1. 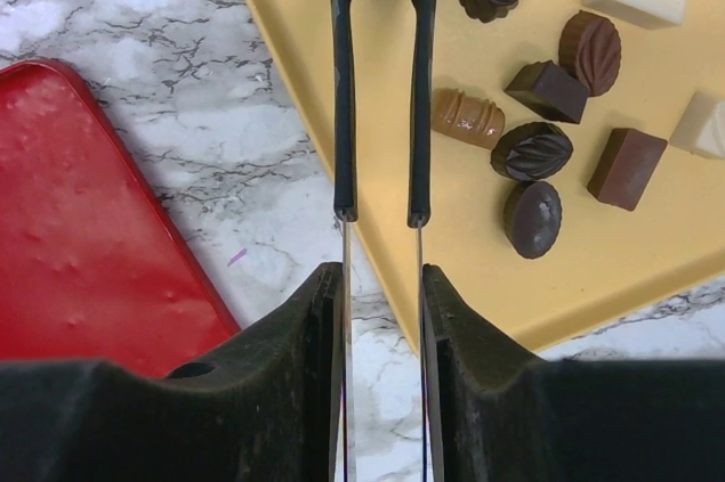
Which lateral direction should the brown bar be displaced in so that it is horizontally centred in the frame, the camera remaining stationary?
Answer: Left
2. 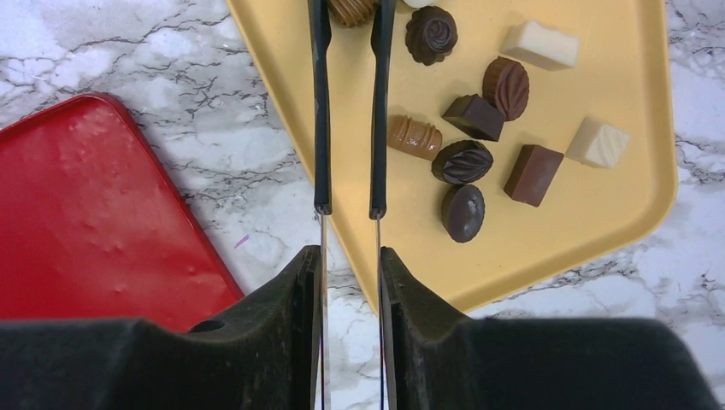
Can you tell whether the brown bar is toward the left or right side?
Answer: Right
